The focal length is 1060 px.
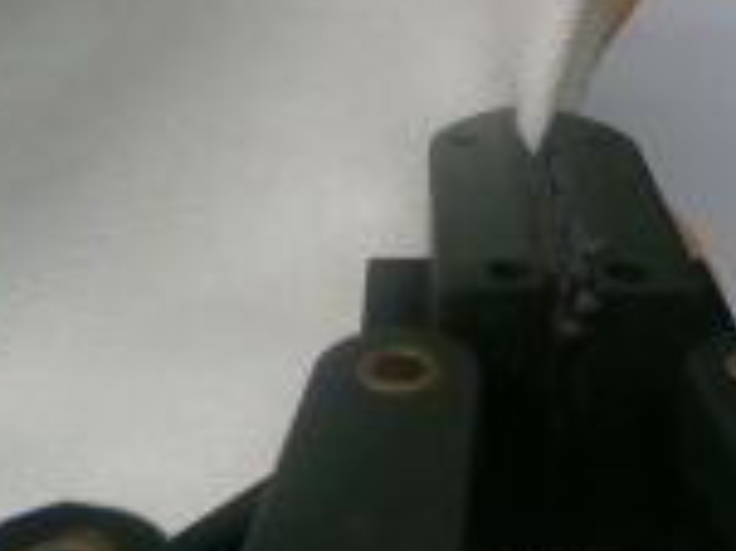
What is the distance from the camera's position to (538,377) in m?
0.08

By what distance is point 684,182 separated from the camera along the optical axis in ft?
1.11

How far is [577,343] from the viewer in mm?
80

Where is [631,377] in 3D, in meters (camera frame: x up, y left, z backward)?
(-0.008, -0.020, -0.080)

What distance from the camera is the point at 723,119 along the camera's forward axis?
353 millimetres

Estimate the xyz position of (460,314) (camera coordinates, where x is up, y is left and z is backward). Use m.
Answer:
(-0.003, -0.007, -0.081)

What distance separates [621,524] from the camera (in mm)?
85

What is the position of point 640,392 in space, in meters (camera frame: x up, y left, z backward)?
(-0.009, -0.021, -0.081)

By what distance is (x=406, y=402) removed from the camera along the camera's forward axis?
0.07 m

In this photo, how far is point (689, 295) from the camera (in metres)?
0.08

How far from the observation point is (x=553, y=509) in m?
0.09

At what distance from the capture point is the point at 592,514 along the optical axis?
0.278 feet
